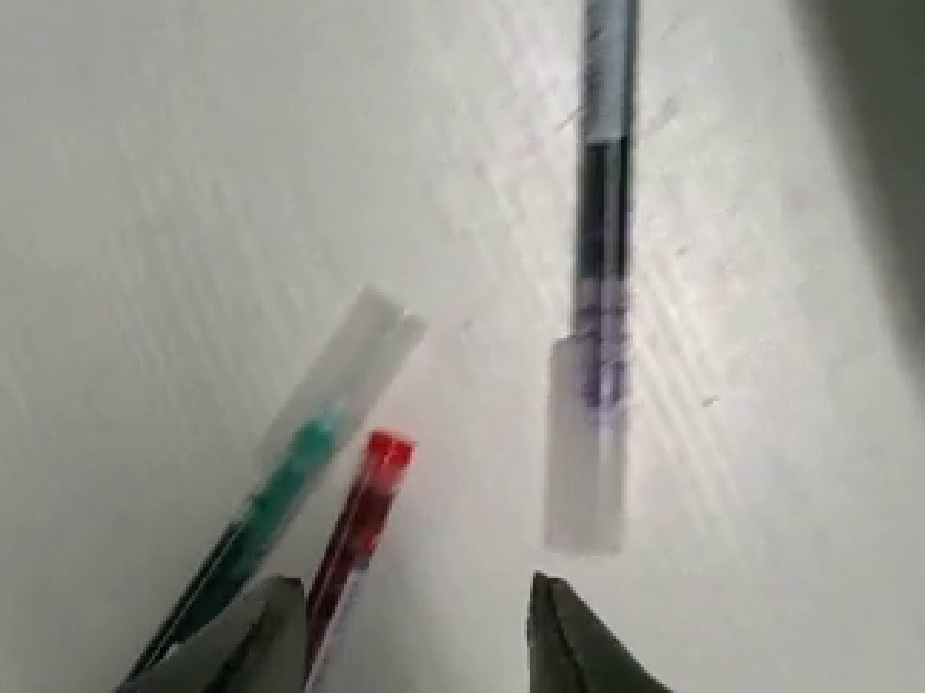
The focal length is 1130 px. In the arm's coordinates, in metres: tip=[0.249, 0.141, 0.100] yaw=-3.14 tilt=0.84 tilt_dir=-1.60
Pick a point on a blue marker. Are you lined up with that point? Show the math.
Blue marker: at (611, 50)
Spot straight below the gripper: (419, 540)
Offset right in the image ≈ 0.039 m
Offset up in the image ≈ 0.101 m
Image right, in the arm's axes = (cos(yaw), sin(yaw)) = (cos(-3.14), sin(-3.14)) = (-1.000, -0.002)
Image up, in the arm's axes = (-sin(yaw), cos(yaw)) = (0.002, -1.000)
Move = offset right × image right + offset up × image up = 0.039 × (-1.000, -0.002) + 0.101 × (0.002, -1.000) = (-0.039, -0.101) m
Target = tip + move = (0.249, 0.141) + (-0.039, -0.101) = (0.210, 0.040) m
Length of the move = √((-0.039)² + (-0.101)²) = 0.108 m
Lined up (within 0.02 m)? 0.108 ≥ 0.02, so no
